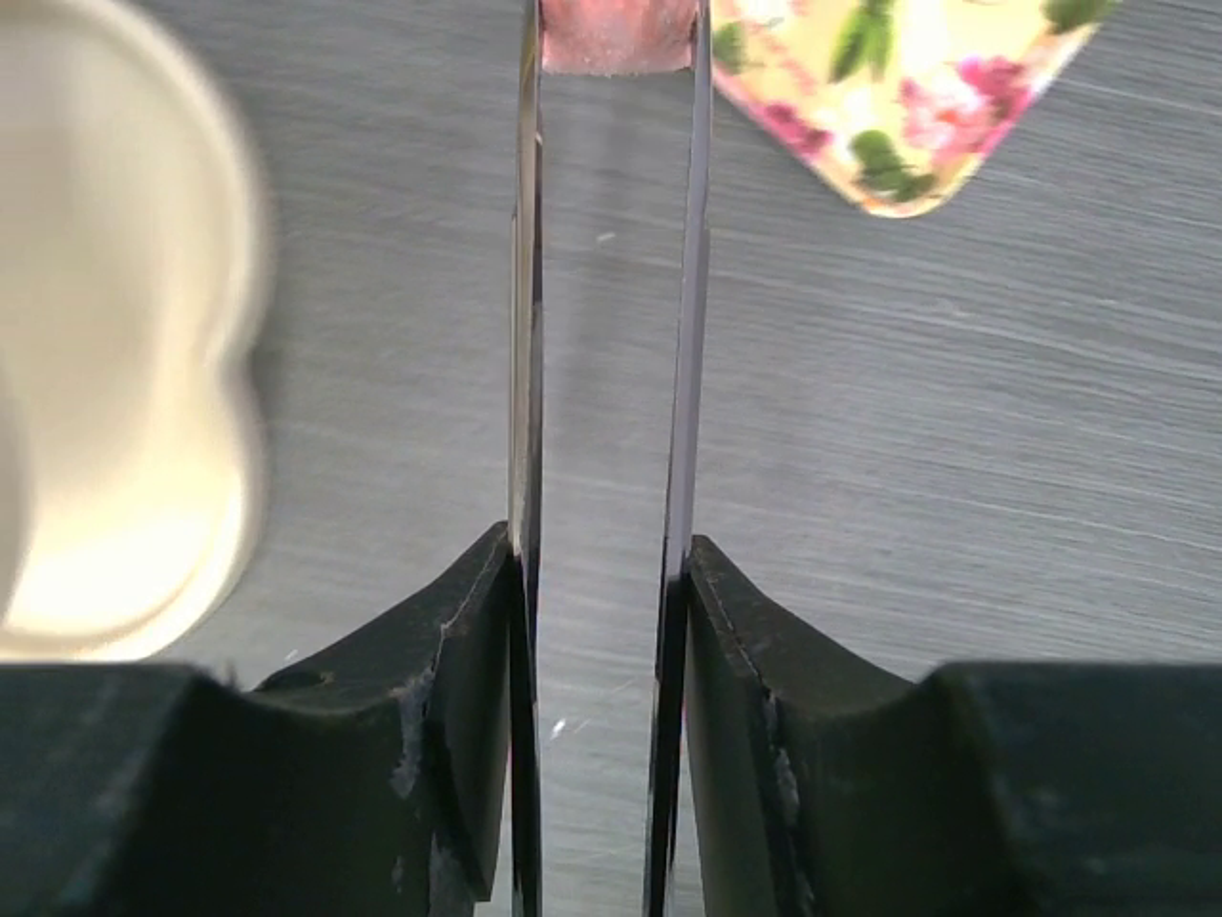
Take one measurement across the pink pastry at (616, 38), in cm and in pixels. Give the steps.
Physical size ≈ 3.5 cm
Edge pixels: (543, 38), (692, 38)
Size in the image = 692 - 543 = 149 px
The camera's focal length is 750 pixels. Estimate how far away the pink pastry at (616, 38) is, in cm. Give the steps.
Distance = focal length * physical size / size in the image = 750 * 3.5 / 149 = 17.6 cm
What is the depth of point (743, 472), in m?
0.287
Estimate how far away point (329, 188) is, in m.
0.267
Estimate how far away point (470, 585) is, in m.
0.109
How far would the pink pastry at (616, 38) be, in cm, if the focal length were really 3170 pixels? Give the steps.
Distance = focal length * physical size / size in the image = 3170 * 3.5 / 149 = 74.5 cm
